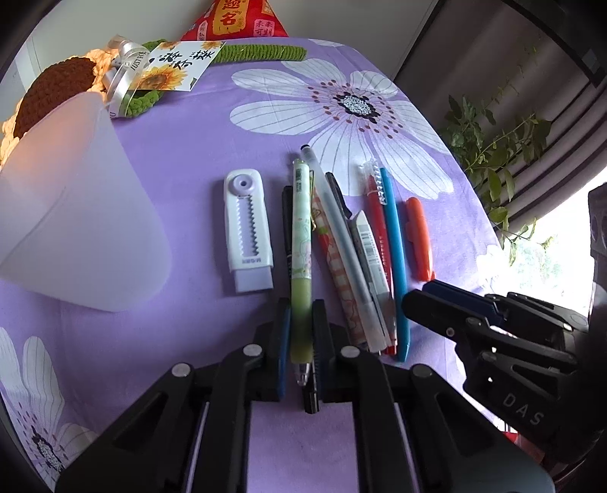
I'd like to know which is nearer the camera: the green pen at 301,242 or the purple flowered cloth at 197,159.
The closer one is the green pen.
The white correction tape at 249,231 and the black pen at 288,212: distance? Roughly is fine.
The distance is about 3 cm.
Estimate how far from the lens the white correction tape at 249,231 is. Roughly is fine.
Approximately 13 cm.
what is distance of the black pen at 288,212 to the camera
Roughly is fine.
Approximately 14 cm.
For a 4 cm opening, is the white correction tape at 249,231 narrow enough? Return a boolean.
True
